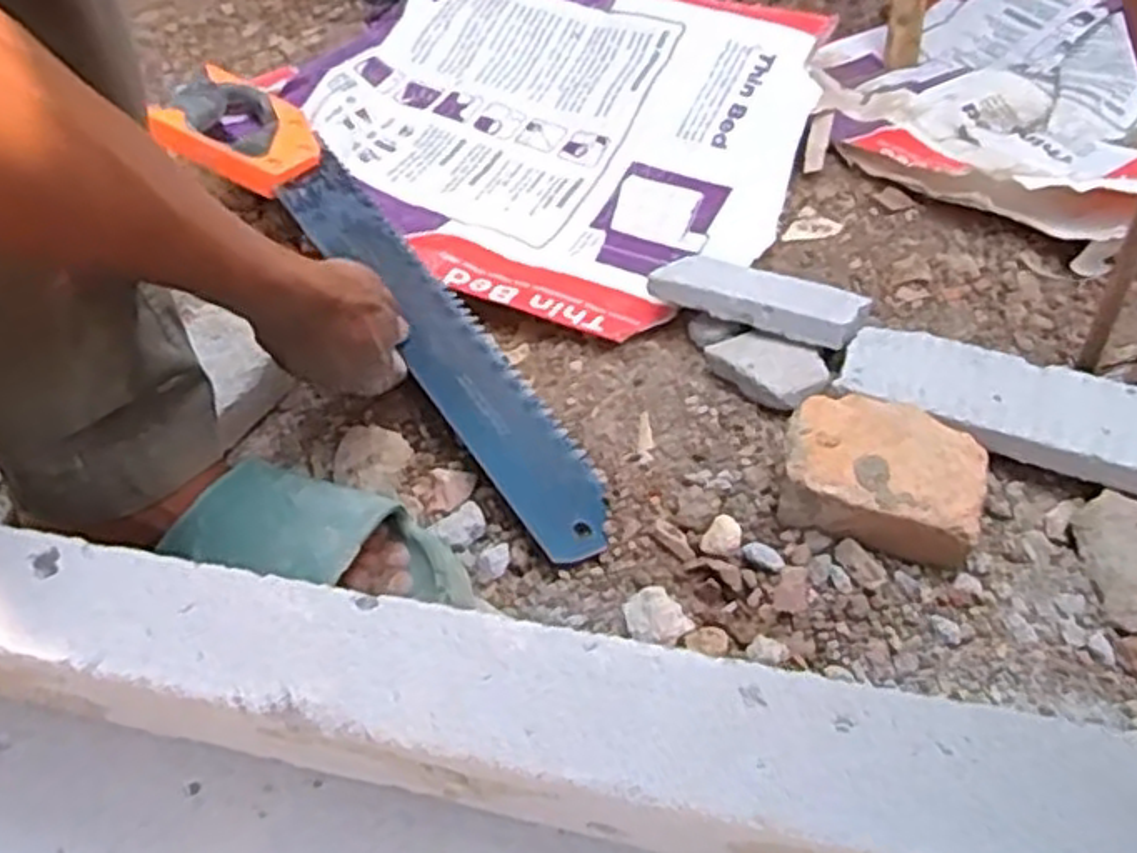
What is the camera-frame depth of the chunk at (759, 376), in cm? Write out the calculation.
Edges: (702, 351), (826, 387)
Actual span parallel to the image plane ~ 8.4 cm
Apparent span = sqrt((826 - 702)**2 + (387 - 351)**2) = 129 px
Focal length ~ 980 px
Distance = focal length * actual span / apparent span = 980 * 8.4 / 129 = 63.8 cm
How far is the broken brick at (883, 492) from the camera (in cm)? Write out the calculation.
Edges: (786, 449), (986, 499)
Actual span parallel to the image plane ~ 11.6 cm
Apparent span = sqrt((986 - 786)**2 + (499 - 449)**2) = 206 px
Distance = focal length * actual span / apparent span = 980 * 11.6 / 206 = 55.2 cm
